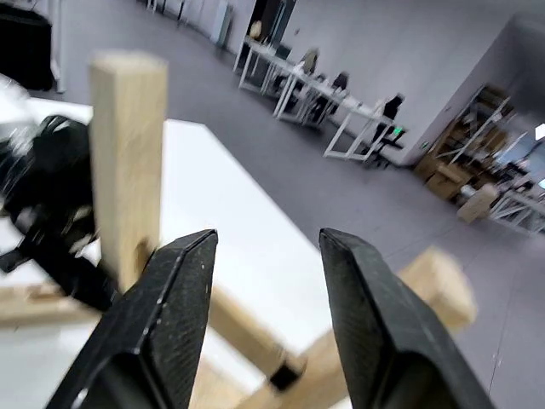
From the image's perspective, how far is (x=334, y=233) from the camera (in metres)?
0.090

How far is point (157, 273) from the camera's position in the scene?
0.065m

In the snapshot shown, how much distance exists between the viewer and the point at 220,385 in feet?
0.811

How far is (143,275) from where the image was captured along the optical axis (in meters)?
0.065

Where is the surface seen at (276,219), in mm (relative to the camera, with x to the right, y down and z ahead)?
(13, -2, 550)

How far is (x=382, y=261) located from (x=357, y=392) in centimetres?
3.5

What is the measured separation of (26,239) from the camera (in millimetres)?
161

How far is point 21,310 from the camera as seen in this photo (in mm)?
231

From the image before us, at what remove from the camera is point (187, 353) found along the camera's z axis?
0.070m

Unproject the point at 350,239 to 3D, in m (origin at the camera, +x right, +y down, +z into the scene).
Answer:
(0.025, 0.006, 0.080)

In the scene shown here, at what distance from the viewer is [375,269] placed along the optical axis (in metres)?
0.066

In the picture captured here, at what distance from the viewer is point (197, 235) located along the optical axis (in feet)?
0.292

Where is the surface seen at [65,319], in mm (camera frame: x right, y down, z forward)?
(-201, 97, 253)
